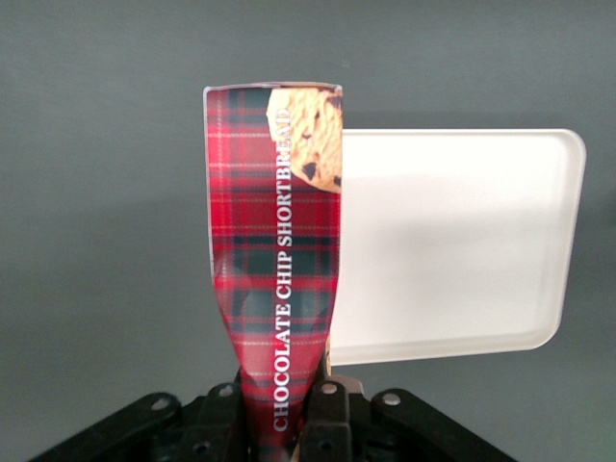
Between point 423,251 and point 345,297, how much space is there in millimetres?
102

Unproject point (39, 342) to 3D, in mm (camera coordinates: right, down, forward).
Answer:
(-286, 112, 391)

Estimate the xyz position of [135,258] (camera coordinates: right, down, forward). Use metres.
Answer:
(-0.180, 0.023, 0.383)

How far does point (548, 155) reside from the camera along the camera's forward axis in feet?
1.324

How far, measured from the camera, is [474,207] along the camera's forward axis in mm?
411

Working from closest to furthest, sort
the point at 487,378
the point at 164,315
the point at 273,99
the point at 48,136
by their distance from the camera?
1. the point at 273,99
2. the point at 48,136
3. the point at 164,315
4. the point at 487,378

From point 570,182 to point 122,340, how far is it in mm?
521

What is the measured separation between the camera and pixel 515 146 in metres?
0.398

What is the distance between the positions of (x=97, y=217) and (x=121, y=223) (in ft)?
0.077

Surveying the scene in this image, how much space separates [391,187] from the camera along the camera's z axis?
397 mm

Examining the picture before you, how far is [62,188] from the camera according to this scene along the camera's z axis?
360mm

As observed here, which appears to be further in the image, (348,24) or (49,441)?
(49,441)

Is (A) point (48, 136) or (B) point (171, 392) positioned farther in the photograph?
(B) point (171, 392)

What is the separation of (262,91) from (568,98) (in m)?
0.420

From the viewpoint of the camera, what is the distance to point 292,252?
0.109 meters

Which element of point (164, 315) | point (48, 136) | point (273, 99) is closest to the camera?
point (273, 99)

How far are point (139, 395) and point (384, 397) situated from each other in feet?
1.298

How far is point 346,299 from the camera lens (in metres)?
0.422

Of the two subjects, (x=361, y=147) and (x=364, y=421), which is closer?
(x=364, y=421)

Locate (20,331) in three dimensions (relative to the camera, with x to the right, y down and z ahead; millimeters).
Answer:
(-302, 99, 386)

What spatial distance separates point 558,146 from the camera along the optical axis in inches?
15.82

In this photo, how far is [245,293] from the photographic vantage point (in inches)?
4.33

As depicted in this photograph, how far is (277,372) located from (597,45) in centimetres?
47.1
